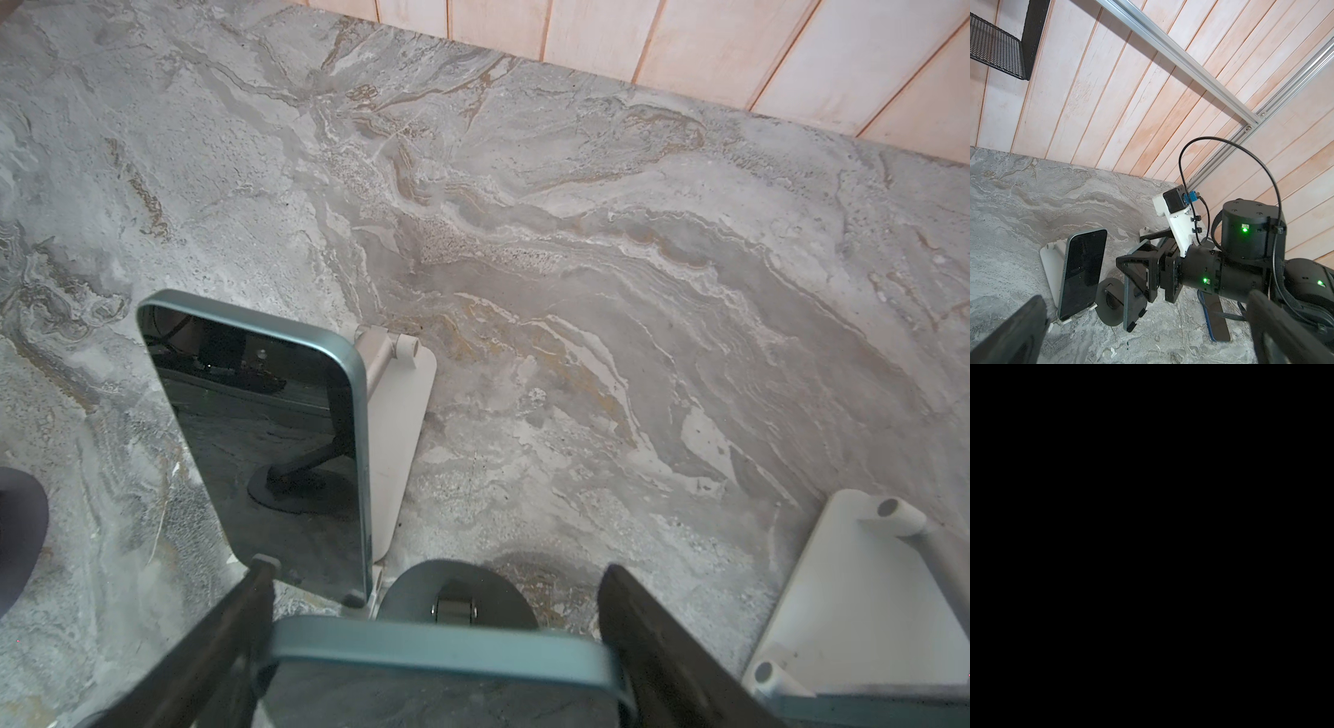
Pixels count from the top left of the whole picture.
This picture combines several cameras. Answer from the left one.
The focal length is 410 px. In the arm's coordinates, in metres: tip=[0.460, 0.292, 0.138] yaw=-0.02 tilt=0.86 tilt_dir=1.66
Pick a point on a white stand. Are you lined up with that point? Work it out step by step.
White stand: pixel (397, 416)
Spot straight below the gripper: (429, 587)
Error right in the picture ≈ -0.031 m
Error up in the picture ≈ 0.066 m
Picture right, in the arm's axes = (cos(yaw), sin(yaw)) = (cos(-0.02), sin(-0.02)) = (1.000, -0.020)
Picture up, in the arm's axes = (-sin(yaw), cos(yaw)) = (0.020, 1.000)
Move = error right × picture right + error up × picture up = -0.031 × (1.000, -0.020) + 0.066 × (0.020, 1.000) = (-0.030, 0.067) m
Target = tip + move = (0.460, 0.292) + (-0.030, 0.067) = (0.430, 0.359) m
Length of the move = √((-0.030)² + 0.067²) = 0.073 m
Lined up (within 0.02 m)? 0.073 ≥ 0.02, so no
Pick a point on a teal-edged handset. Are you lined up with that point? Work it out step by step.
Teal-edged handset: pixel (270, 441)
Spot straight below the gripper: (429, 587)
Error right in the picture ≈ -0.055 m
Error up in the picture ≈ 0.037 m
Picture right, in the arm's axes = (cos(yaw), sin(yaw)) = (cos(-0.02), sin(-0.02)) = (1.000, -0.020)
Picture up, in the arm's axes = (-sin(yaw), cos(yaw)) = (0.020, 1.000)
Move = error right × picture right + error up × picture up = -0.055 × (1.000, -0.020) + 0.037 × (0.020, 1.000) = (-0.054, 0.038) m
Target = tip + move = (0.460, 0.292) + (-0.054, 0.038) = (0.406, 0.330) m
Length of the move = √((-0.054)² + 0.038²) = 0.066 m
Lined up (within 0.02 m)? 0.066 ≥ 0.02, so no
